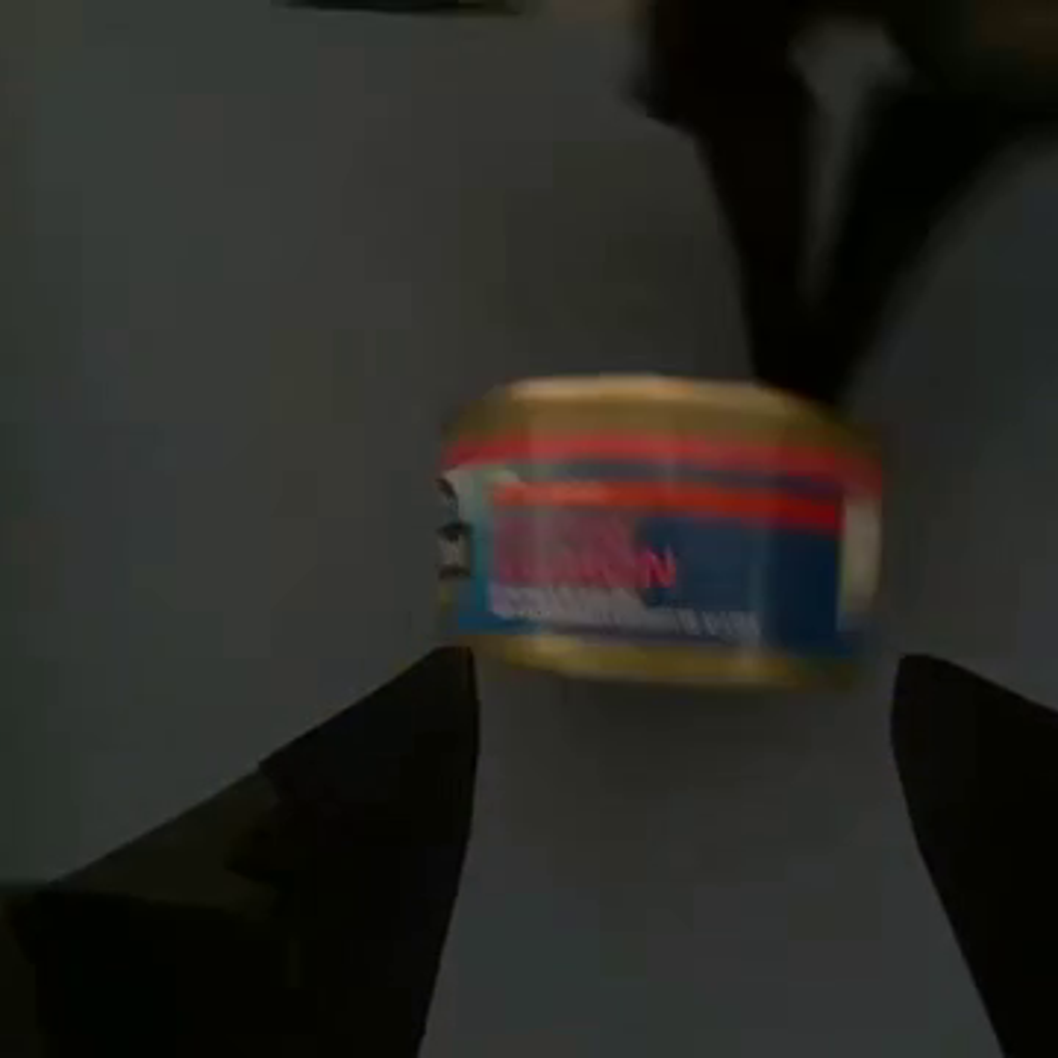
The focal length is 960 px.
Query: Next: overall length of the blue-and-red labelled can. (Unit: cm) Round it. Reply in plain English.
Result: I'd guess 7 cm.
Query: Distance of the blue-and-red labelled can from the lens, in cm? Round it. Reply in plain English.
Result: 14 cm, roughly.
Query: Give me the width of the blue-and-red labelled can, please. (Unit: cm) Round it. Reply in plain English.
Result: roughly 4 cm
